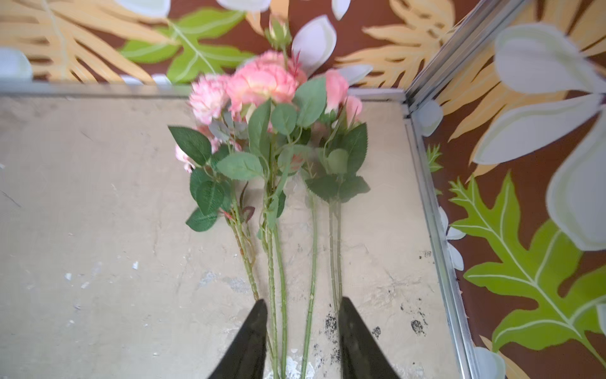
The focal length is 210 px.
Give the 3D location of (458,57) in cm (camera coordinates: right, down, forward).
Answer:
(24.1, -18.8, 32.6)

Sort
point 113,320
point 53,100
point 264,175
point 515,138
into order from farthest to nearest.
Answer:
point 53,100 > point 515,138 > point 113,320 > point 264,175

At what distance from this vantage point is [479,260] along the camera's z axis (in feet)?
1.067

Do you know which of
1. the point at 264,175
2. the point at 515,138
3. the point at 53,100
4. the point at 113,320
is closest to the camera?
the point at 264,175

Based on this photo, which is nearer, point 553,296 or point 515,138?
point 553,296

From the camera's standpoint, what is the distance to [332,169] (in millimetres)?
271

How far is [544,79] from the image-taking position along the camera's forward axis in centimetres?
24.0

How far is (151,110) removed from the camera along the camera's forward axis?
31.9cm

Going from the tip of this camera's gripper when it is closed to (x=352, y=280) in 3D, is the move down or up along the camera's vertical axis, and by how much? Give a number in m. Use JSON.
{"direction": "down", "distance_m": 0.068}

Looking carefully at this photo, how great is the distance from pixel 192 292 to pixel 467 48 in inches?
19.40

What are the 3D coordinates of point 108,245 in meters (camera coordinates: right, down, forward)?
(-0.241, 0.066, 0.265)

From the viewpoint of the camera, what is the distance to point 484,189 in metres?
0.313

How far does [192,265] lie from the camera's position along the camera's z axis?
273mm

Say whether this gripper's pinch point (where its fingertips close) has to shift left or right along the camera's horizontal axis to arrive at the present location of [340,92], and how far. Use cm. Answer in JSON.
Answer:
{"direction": "right", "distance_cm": 5.0}

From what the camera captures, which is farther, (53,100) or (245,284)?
(53,100)

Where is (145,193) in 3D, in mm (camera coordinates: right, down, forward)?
(-211, 5, 287)

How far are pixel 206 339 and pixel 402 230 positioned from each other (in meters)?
0.297

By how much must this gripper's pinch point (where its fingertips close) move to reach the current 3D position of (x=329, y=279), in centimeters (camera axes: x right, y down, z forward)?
(3.7, 6.5, 19.7)

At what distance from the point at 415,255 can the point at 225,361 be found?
32.2cm

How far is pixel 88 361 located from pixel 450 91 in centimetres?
60.8

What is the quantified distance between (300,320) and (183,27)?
38.2 centimetres

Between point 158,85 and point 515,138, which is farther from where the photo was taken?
point 158,85

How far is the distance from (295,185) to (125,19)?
0.936 ft

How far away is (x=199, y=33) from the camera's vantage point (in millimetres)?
284

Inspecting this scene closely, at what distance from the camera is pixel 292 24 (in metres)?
0.283

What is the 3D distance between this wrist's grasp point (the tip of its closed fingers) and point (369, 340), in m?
0.034

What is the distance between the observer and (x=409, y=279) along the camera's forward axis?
0.307 meters
